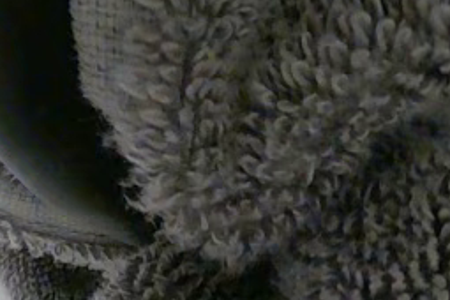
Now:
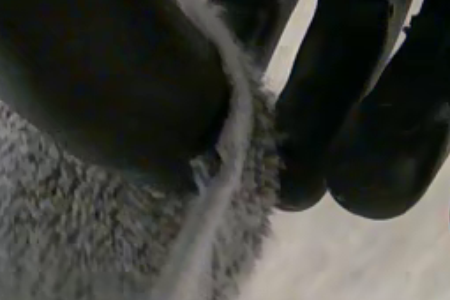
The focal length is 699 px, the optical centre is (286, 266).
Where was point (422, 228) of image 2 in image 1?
out of view
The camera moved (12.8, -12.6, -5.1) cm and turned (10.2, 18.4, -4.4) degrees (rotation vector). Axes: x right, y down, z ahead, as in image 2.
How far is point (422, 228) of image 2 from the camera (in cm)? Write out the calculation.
In image 1: out of view, so can't triangulate
Estimated depth ~ 70.0 cm
